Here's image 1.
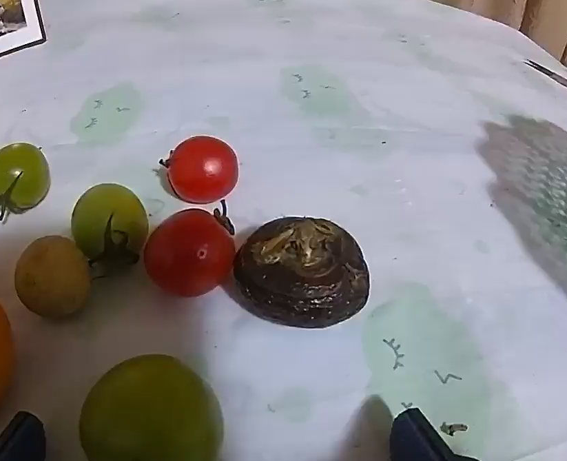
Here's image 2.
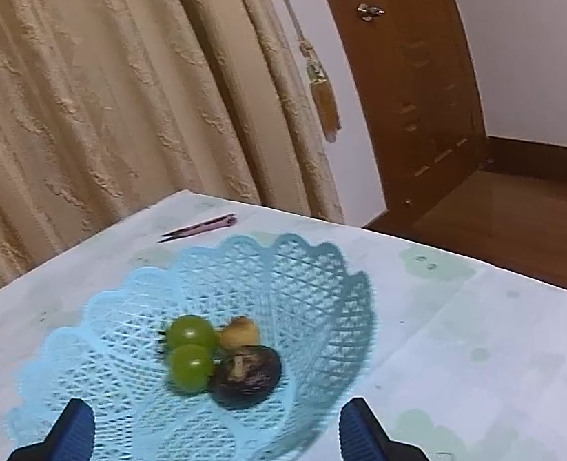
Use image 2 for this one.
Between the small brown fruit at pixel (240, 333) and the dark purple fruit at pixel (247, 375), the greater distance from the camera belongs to the small brown fruit.
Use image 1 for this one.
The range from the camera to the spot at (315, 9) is 15 in.
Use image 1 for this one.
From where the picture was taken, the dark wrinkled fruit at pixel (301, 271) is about 5 in away.
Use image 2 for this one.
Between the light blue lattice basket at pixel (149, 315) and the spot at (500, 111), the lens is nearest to the light blue lattice basket at pixel (149, 315).
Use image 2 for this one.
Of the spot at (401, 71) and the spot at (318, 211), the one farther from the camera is the spot at (401, 71).
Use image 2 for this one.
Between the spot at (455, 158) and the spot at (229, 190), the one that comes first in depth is the spot at (229, 190).
